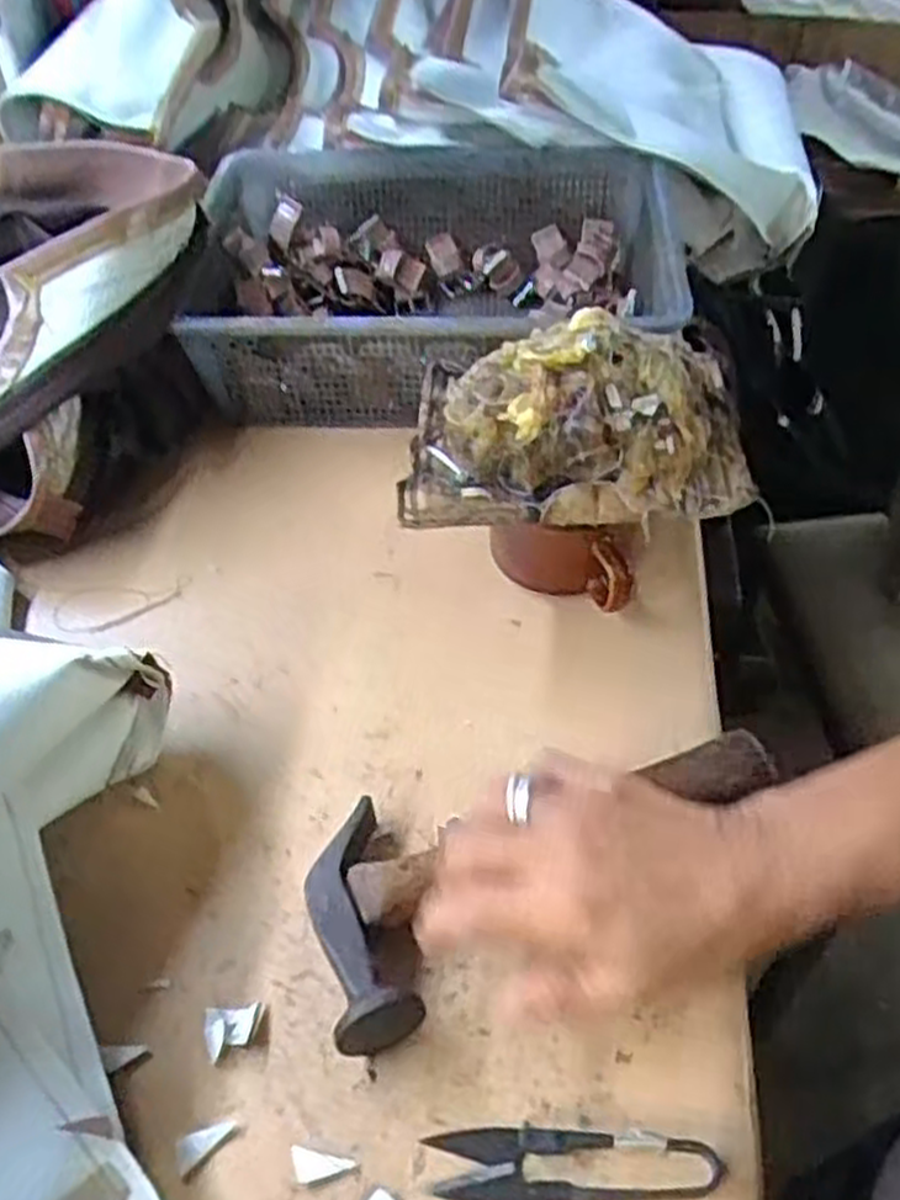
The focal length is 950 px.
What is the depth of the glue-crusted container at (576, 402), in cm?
45.7
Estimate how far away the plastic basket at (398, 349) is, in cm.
63.3
